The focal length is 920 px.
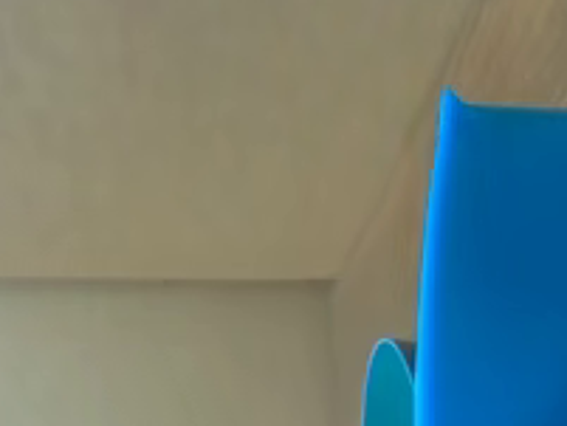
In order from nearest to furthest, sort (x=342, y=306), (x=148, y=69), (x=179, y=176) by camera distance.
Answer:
(x=148, y=69) < (x=179, y=176) < (x=342, y=306)

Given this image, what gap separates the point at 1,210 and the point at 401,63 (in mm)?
465

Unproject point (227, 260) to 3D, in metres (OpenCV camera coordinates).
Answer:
(-0.065, 0.060, 1.143)

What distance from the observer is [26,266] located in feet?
3.764

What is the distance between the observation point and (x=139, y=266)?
45.57 inches

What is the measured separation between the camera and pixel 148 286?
1204 millimetres

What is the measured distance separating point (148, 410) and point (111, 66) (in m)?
0.581

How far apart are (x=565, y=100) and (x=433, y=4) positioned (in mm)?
188

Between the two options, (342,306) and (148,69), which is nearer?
(148,69)

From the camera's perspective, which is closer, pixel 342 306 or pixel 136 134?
pixel 136 134

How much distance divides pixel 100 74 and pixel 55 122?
9.5cm

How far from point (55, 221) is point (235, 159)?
0.246m

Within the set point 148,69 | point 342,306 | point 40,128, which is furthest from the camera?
point 342,306

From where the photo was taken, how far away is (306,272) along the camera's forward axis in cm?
120.4

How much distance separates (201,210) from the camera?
988 millimetres

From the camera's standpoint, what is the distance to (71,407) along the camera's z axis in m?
1.156

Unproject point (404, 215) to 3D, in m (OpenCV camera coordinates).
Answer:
(0.110, 0.003, 0.819)

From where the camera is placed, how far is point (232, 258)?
1131 millimetres

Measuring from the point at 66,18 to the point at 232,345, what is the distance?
2.081 feet

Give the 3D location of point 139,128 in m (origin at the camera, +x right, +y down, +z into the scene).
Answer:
(-0.116, -0.069, 0.808)

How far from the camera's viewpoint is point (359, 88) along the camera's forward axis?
0.744 metres

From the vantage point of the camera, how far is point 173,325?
3.932 feet

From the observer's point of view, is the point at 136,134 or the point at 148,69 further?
the point at 136,134
